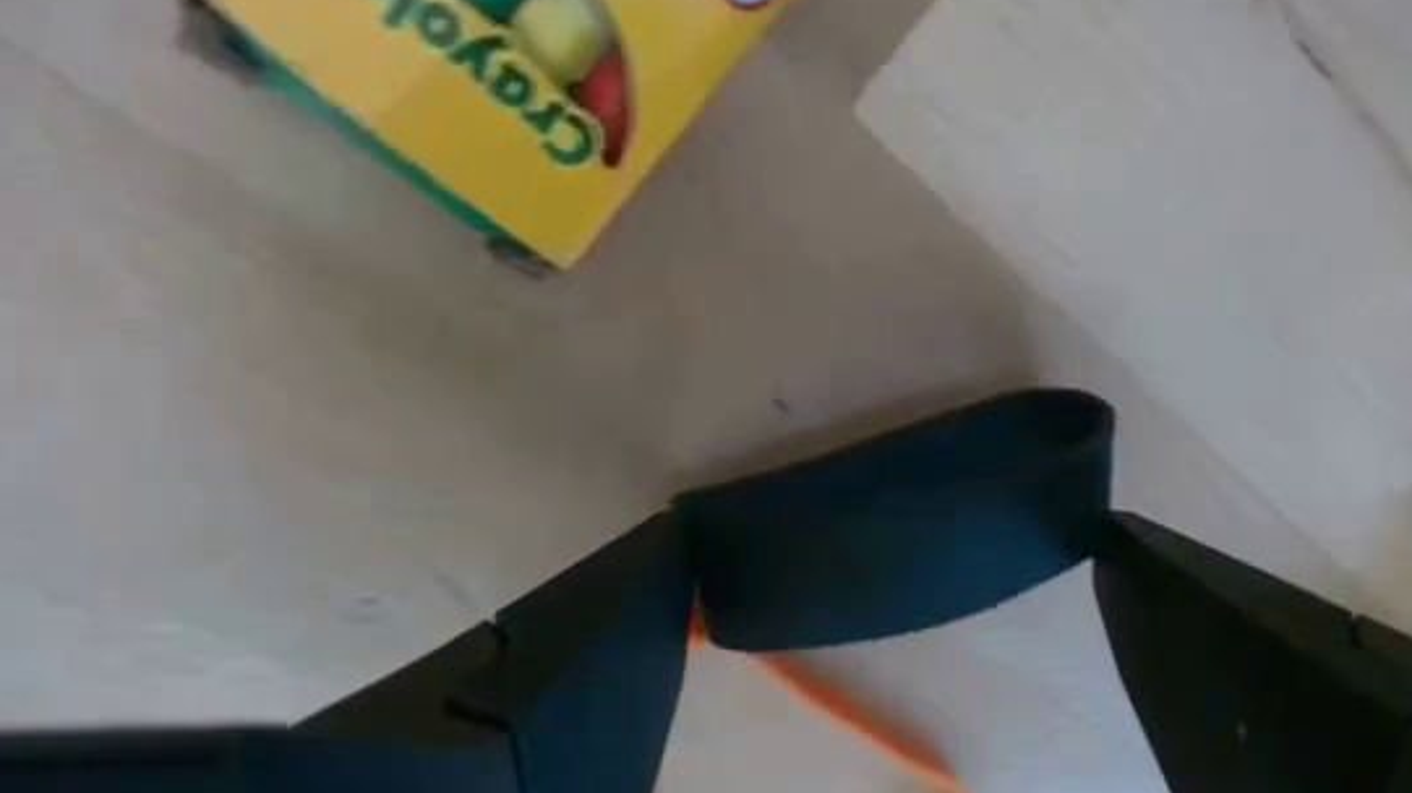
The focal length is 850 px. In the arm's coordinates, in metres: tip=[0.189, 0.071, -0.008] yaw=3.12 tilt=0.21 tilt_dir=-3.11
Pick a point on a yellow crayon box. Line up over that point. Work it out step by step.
Yellow crayon box: pixel (520, 61)
Spot straight below the gripper: (909, 548)
Gap right in the image ≈ -0.040 m
Gap up in the image ≈ 0.057 m
Image right, in the arm's axes = (cos(yaw), sin(yaw)) = (cos(3.12), sin(3.12)) = (-1.000, 0.022)
Image up, in the arm's axes = (-sin(yaw), cos(yaw)) = (-0.022, -1.000)
Move = gap right · image right + gap up · image up = -0.040 · (-1.000, 0.022) + 0.057 · (-0.022, -1.000) = (0.039, -0.058) m
Goal = tip + move = (0.189, 0.071) + (0.039, -0.058) = (0.228, 0.013) m
Distance to move = √(0.039² + (-0.058)²) = 0.070 m
Lined up already (within 0.02 m)? 0.070 ≥ 0.02, so no
